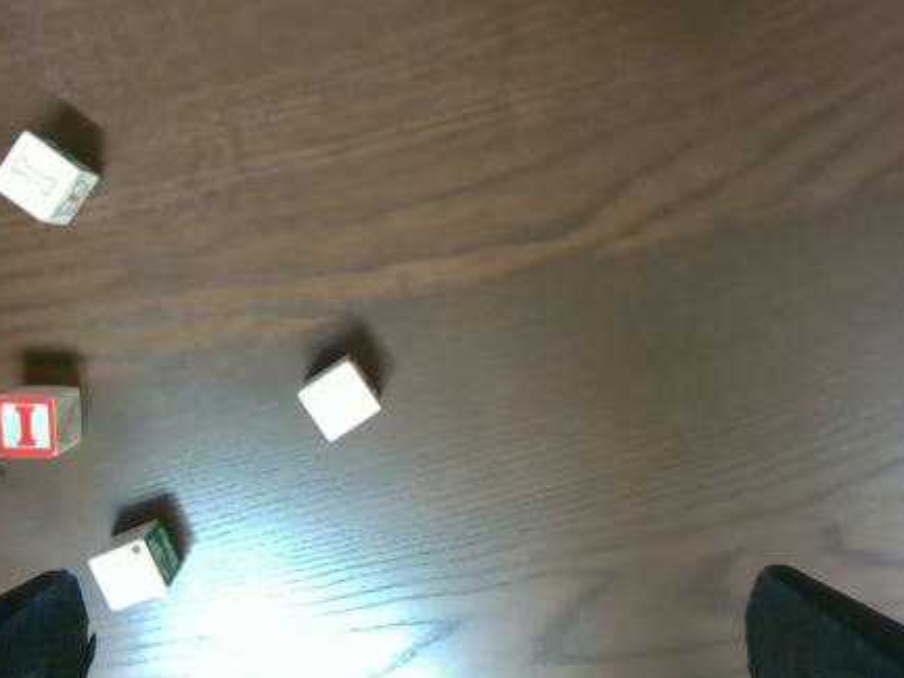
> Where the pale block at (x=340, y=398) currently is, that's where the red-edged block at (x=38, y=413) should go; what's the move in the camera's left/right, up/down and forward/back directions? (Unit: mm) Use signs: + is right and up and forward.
+145, +7, +8
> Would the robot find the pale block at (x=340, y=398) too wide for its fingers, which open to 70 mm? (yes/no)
no
